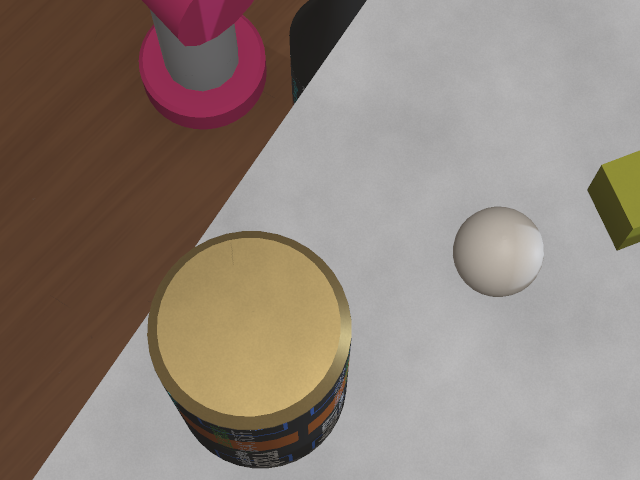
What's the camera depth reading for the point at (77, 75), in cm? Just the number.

116.3

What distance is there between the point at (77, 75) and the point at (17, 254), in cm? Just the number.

17.8

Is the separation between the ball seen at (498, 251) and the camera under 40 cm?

no

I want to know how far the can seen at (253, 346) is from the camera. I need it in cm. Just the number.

45.1

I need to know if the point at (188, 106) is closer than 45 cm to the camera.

no

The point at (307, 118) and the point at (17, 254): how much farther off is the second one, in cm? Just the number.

51.3

